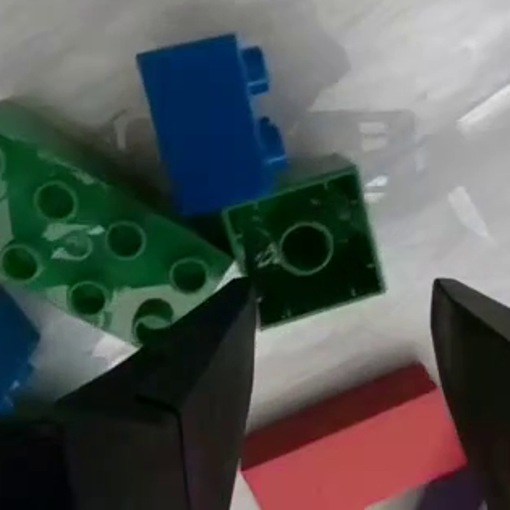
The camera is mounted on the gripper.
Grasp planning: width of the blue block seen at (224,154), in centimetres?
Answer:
2.0 cm.
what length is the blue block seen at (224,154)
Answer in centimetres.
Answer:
3.3 cm.
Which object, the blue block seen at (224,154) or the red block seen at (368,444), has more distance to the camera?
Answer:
The red block.
